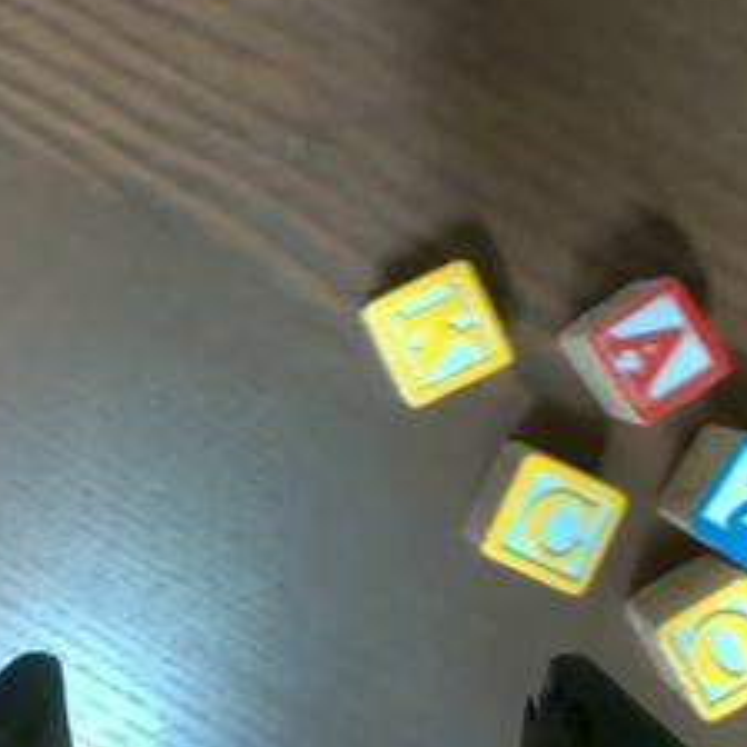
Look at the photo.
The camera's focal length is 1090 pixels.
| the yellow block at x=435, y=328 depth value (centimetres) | 28.5 |
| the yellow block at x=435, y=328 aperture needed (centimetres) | 3.1 |
